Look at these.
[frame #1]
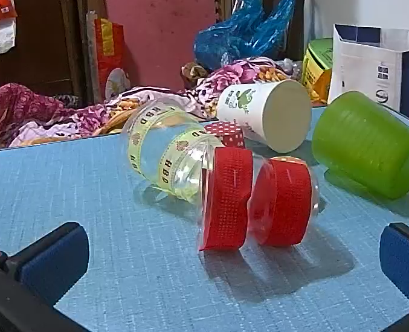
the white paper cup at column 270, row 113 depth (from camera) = 16.6 in
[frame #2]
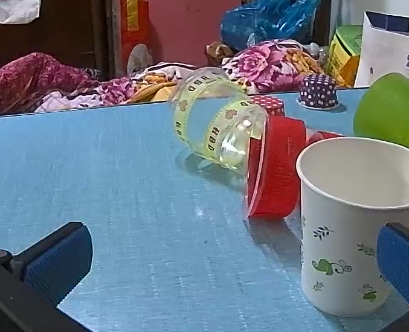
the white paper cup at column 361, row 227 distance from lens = 7.5 in
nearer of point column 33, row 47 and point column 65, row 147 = point column 65, row 147
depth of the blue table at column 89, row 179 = 14.3 in
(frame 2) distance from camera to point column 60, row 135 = 17.3 in
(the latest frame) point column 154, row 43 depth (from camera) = 113.8 in
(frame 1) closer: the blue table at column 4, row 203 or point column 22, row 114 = the blue table at column 4, row 203
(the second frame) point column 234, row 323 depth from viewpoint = 9.1 in
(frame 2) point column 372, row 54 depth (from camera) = 37.1 in
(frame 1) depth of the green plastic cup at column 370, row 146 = 13.6 in
